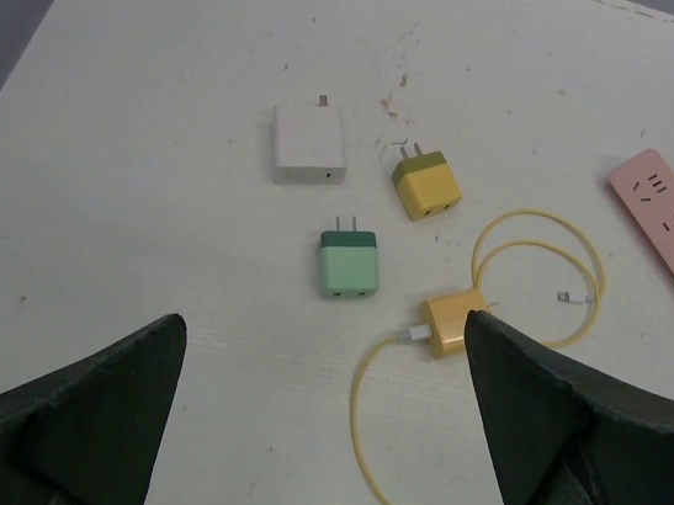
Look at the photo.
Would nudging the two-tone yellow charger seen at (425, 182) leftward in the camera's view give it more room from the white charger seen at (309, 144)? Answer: No.
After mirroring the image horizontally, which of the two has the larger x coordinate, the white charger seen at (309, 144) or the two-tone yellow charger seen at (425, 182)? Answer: The white charger.
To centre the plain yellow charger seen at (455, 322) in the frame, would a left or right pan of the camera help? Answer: Right.
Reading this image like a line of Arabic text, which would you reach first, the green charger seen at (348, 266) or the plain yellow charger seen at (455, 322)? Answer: The plain yellow charger.
